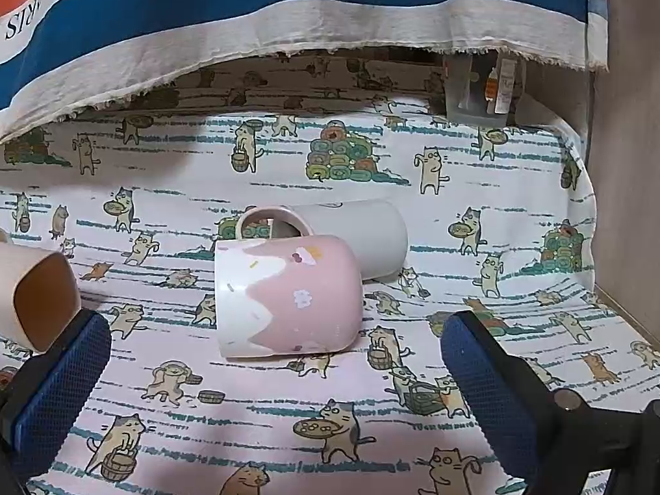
I'd like to know the width of the pink mug. Reply in plain English. From the image, the width of the pink mug is estimated at 9.0 cm.
Please tell me whether the beige cup at [15, 291] or the white paper cup at [372, 226] is farther from the camera. Reply in plain English. Depth comparison of the beige cup at [15, 291] and the white paper cup at [372, 226]: the farther is the white paper cup.
Measure the pink mug at [289, 293] to the beige cup at [15, 291], straight line. Reply in plain English. A straight line from the pink mug at [289, 293] to the beige cup at [15, 291] would be 18.4 cm long.
